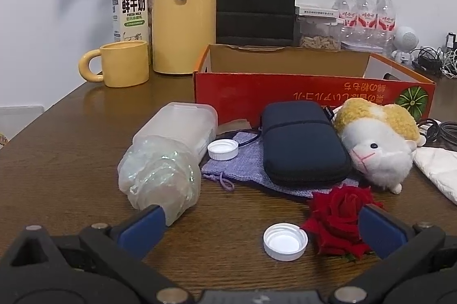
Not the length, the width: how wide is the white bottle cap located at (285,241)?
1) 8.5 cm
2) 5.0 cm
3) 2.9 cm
3
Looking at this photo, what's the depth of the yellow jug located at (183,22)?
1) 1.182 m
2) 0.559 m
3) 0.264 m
2
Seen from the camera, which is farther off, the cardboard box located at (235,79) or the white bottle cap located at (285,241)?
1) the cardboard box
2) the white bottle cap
1
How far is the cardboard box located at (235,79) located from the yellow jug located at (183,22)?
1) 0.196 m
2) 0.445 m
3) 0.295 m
3
